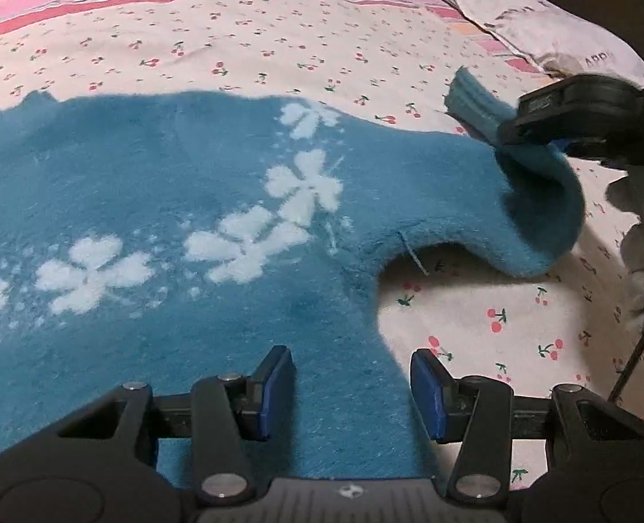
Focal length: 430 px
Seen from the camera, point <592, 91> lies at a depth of 16.3 centimetres.
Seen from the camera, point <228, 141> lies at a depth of 24.0 centimetres.
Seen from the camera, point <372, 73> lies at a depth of 37.4 centimetres.
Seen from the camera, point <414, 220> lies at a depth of 19.4 centimetres.
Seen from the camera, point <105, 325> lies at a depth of 15.4 centimetres.
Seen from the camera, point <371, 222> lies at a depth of 19.9 centimetres.
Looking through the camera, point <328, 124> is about 25.8 centimetres away.
